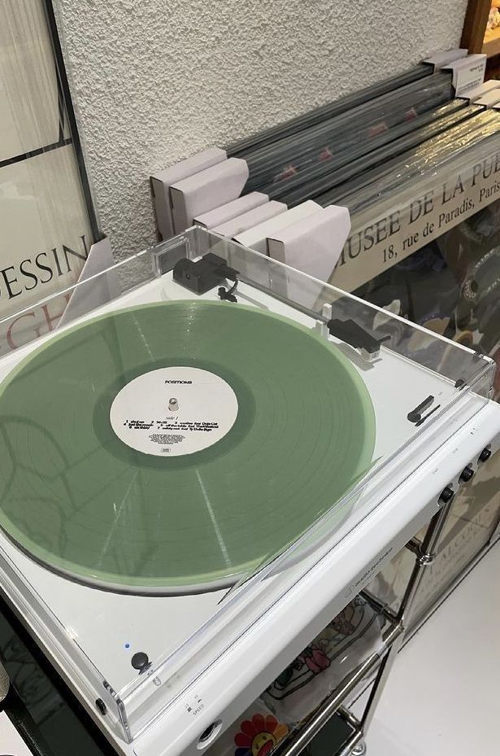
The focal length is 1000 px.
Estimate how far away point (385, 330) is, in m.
0.848
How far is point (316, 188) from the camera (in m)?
1.035
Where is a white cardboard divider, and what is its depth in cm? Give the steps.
Pixel: (173, 178)
Edges: (156, 221), (210, 147)
Size in pixels = √((210 − 156)² + (221 − 147)²) = 92 px
Actual size ≈ 9.0 cm
Distance = focal length × actual size / size in pixels = 1000 × 9.0 / 92 = 97.8 cm
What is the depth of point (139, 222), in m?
0.996
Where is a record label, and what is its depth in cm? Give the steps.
Pixel: (173, 411)
Edges: (110, 419), (236, 403)
Size in pixels = √((236 − 110)² + (419 − 403)²) = 127 px
Actual size ≈ 10.0 cm
Distance = focal length × actual size / size in pixels = 1000 × 10.0 / 127 = 78.7 cm
